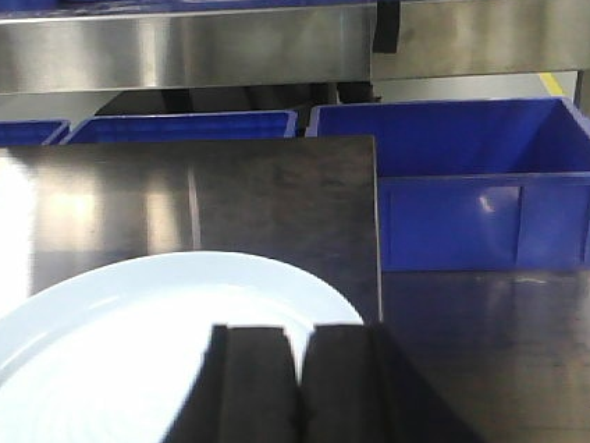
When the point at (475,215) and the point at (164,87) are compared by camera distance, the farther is the point at (475,215).
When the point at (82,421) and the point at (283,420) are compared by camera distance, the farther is the point at (82,421).
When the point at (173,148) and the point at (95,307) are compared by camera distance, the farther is the point at (173,148).
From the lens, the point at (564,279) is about 108 cm away.
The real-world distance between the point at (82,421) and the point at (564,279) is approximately 93 cm.
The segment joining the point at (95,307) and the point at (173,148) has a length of 22 cm.
